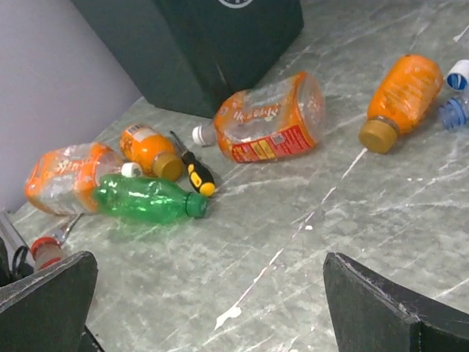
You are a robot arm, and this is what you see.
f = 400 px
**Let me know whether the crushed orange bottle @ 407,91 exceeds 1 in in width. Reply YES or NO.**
YES

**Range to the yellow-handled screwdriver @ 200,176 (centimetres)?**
53.6 cm

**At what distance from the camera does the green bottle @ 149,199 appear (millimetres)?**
525 mm

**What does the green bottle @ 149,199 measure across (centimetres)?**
5.9 cm

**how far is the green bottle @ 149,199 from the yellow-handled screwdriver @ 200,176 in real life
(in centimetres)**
7.5 cm

